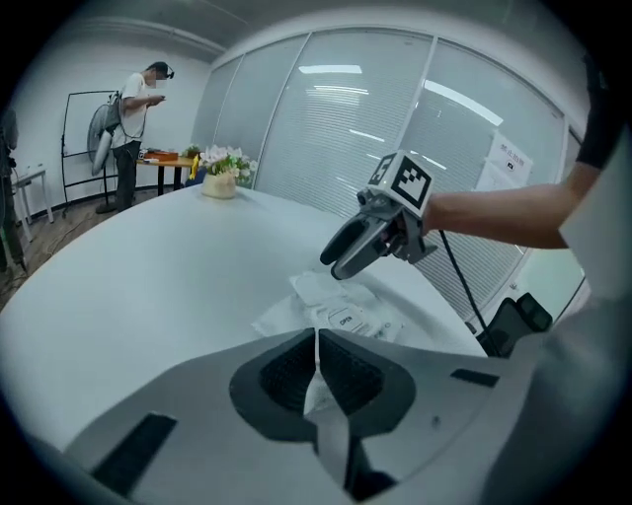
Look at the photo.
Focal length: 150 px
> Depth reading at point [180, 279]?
17.9 cm
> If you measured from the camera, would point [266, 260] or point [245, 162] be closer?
Point [266, 260]
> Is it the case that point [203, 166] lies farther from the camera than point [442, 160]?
No
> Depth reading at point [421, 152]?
68.9 cm
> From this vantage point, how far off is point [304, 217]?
61.0 cm
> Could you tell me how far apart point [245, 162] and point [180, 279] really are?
46.8 cm
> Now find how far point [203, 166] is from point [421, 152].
111.0 cm
